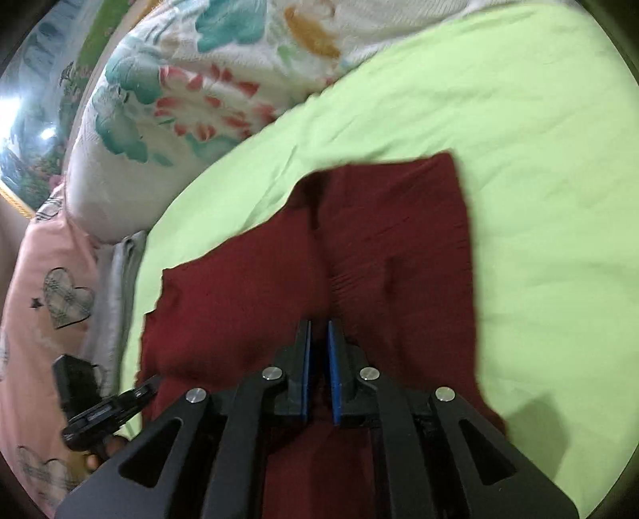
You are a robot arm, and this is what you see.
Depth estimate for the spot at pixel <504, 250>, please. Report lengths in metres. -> Roughly 0.11 metres from the viewpoint.
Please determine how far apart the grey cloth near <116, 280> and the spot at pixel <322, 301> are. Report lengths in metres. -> Roughly 0.64 metres in a straight line.
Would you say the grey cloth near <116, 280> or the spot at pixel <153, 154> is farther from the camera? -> Probably the grey cloth near <116, 280>.
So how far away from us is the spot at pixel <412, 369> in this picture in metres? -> 0.11 metres.
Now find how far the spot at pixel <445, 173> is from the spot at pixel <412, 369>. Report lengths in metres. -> Straight line: 0.12 metres.
